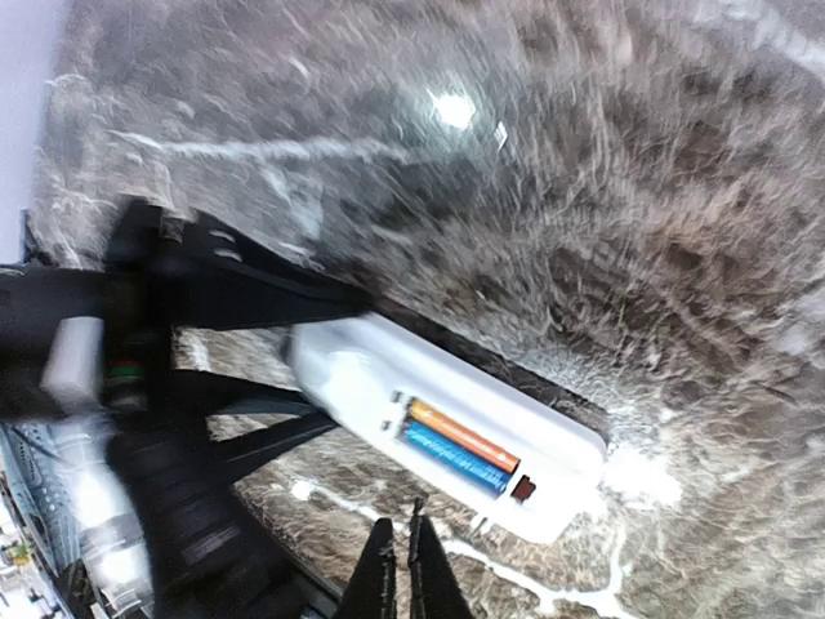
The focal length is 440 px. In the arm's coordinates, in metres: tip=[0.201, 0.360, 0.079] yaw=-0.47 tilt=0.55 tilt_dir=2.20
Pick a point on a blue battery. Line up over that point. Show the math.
Blue battery: at (436, 445)
Going straight down, the gripper lands at: (486, 432)
Error right in the image ≈ -0.019 m
Error up in the image ≈ -0.010 m
Image right, in the arm's axes = (cos(yaw), sin(yaw)) = (cos(-0.47), sin(-0.47)) = (0.892, -0.453)
Image up, in the arm's axes = (-sin(yaw), cos(yaw)) = (0.453, 0.892)
Move = error right · image right + error up · image up = -0.019 · (0.892, -0.453) + (-0.010) · (0.453, 0.892) = (-0.021, 0.000) m
New position = tip + move = (0.201, 0.360) + (-0.021, 0.000) = (0.180, 0.360) m
Length of the move = √((-0.021)² + 0.000²) = 0.021 m
Lined up before moving (within 0.02 m)? 0.021 ≥ 0.02, so no
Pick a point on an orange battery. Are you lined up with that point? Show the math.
Orange battery: at (419, 412)
Going straight down, the gripper lands at: (486, 432)
Error right in the image ≈ -0.026 m
Error up in the image ≈ 0.004 m
Image right, in the arm's axes = (cos(yaw), sin(yaw)) = (cos(-0.47), sin(-0.47)) = (0.892, -0.453)
Image up, in the arm's axes = (-sin(yaw), cos(yaw)) = (0.453, 0.892)
Move = error right · image right + error up · image up = -0.026 · (0.892, -0.453) + 0.004 · (0.453, 0.892) = (-0.021, 0.015) m
New position = tip + move = (0.201, 0.360) + (-0.021, 0.015) = (0.180, 0.375) m
Length of the move = √((-0.021)² + 0.015²) = 0.026 m
Lined up (within 0.02 m)? 0.026 ≥ 0.02, so no
